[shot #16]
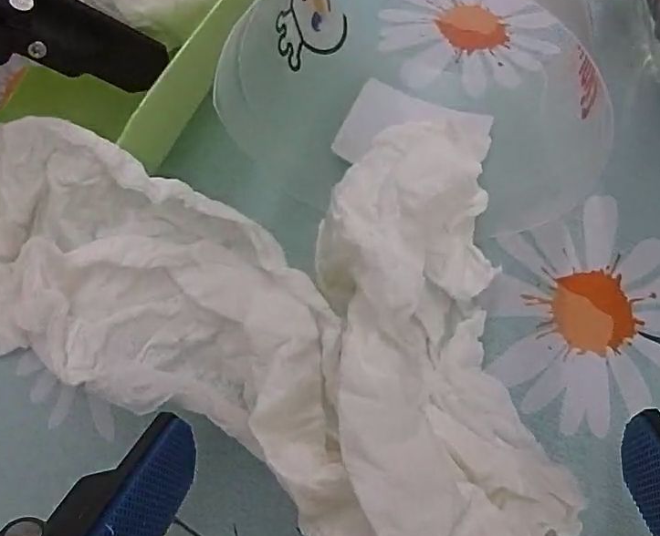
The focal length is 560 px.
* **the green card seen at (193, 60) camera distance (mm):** 127
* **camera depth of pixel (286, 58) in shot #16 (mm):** 136
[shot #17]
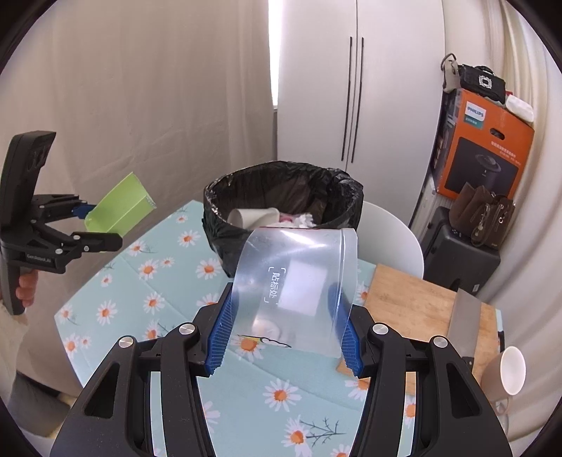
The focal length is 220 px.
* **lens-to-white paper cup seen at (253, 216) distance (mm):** 410
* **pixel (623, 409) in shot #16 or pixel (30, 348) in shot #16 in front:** pixel (623, 409) in shot #16
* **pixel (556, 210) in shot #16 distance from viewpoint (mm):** 138
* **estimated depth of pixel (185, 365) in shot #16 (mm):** 108
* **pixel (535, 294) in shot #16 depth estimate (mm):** 131
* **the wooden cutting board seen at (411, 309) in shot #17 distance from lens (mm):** 339
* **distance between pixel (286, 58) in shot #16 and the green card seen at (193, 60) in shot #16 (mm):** 24
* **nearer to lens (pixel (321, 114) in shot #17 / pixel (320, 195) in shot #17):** pixel (320, 195) in shot #17
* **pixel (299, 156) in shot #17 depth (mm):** 1387
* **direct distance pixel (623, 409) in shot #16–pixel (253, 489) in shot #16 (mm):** 89
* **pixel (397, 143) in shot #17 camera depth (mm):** 1013
